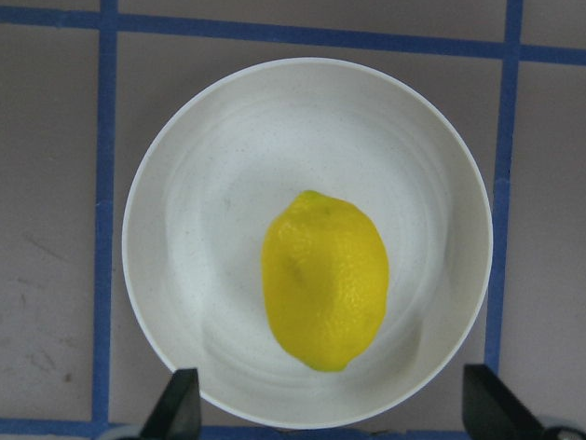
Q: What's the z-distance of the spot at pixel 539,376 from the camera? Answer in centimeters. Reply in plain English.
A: Measured from the camera, the spot at pixel 539,376 is 26.9 centimeters away.
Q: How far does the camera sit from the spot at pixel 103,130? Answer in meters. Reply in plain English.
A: The camera is separated from the spot at pixel 103,130 by 0.248 meters.
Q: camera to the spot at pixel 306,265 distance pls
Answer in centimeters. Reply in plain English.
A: In this image, the depth of the spot at pixel 306,265 is roughly 19.4 centimeters.
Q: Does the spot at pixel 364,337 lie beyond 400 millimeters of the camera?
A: Nope
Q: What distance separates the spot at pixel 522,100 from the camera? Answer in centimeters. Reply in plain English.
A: Measured from the camera, the spot at pixel 522,100 is 25.6 centimeters away.
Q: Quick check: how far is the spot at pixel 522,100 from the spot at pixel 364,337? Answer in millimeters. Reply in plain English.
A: Measured in 3D, the distance from the spot at pixel 522,100 to the spot at pixel 364,337 is 172 millimeters.
